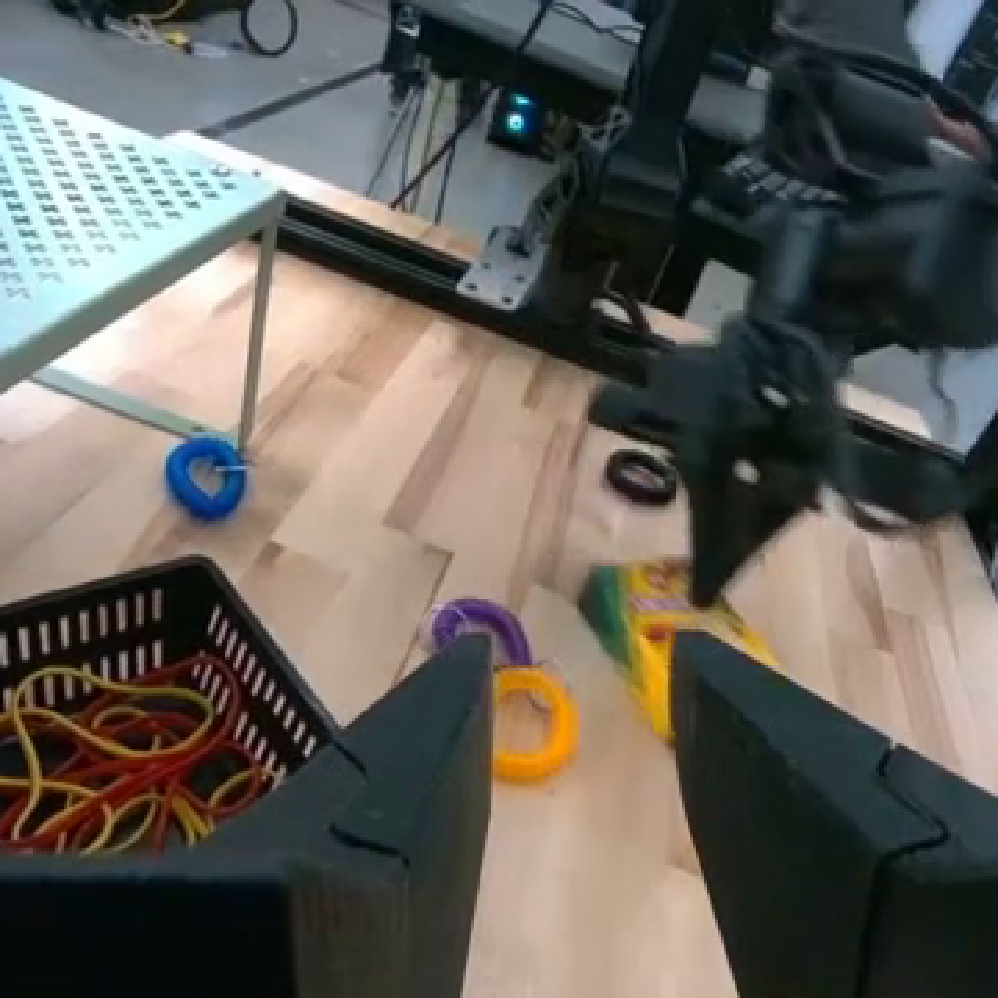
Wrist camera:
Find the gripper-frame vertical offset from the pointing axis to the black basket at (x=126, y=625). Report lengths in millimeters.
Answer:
103 down
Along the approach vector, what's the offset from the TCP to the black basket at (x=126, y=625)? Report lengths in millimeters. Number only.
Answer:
208
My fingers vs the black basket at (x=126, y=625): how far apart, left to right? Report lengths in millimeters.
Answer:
156 to the left
